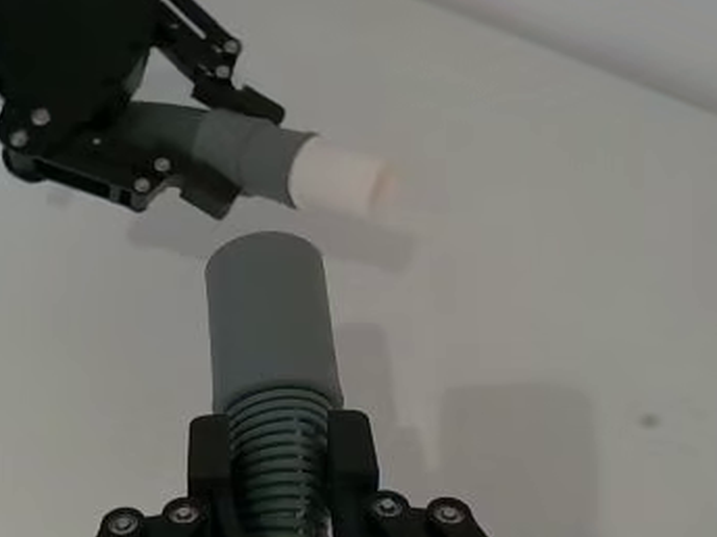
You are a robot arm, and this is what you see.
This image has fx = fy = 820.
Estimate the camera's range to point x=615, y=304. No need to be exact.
31cm.
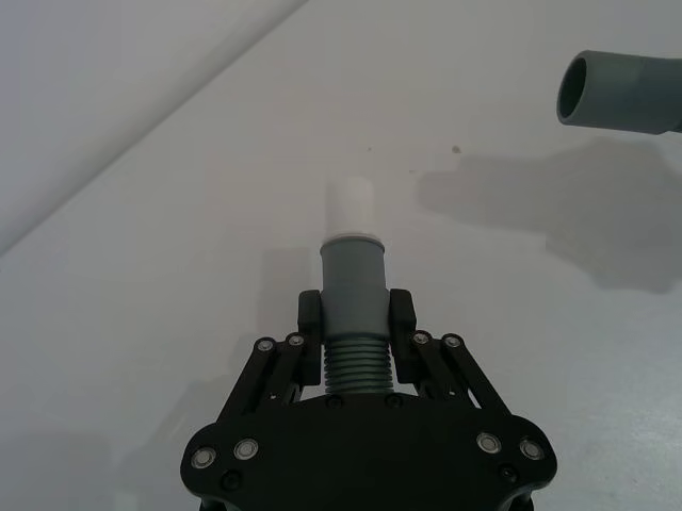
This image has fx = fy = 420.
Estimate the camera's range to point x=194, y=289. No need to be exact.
17cm.
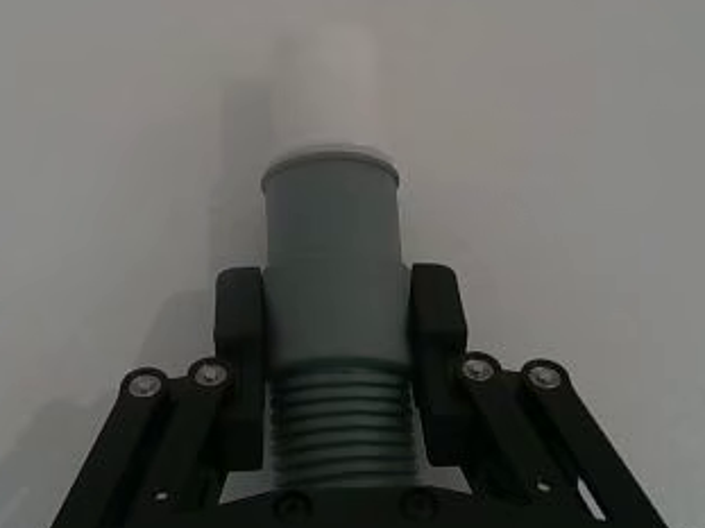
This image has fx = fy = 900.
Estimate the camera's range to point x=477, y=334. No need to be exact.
17cm.
